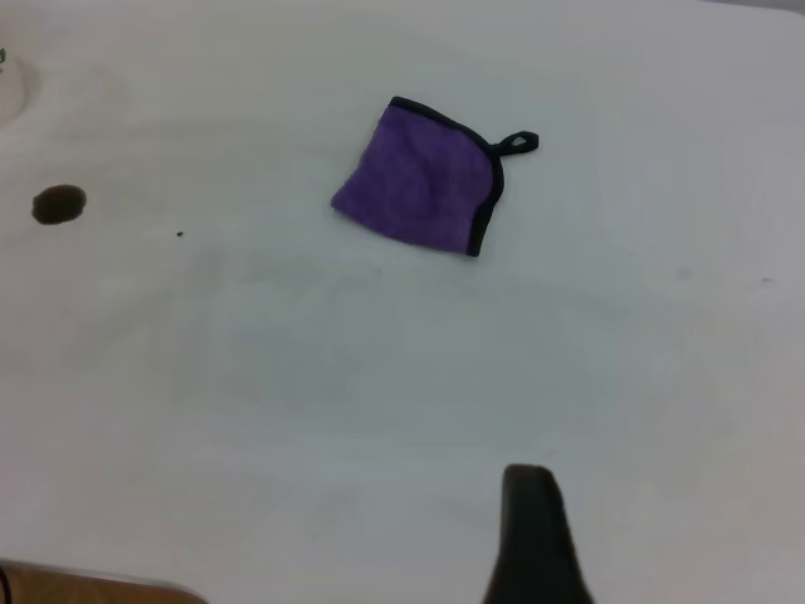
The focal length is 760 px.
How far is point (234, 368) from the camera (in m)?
0.52
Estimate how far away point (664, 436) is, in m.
0.50
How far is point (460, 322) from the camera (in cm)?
54.1
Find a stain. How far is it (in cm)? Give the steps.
Pixel: (59, 204)
Edge pixels: (33, 205), (84, 205)
Span in the image = 84 - 33 = 51 px
Actual span ≈ 3.9 cm
Depth = focal length × actual span / span in the image = 760 × 3.9 / 51 = 58.1 cm
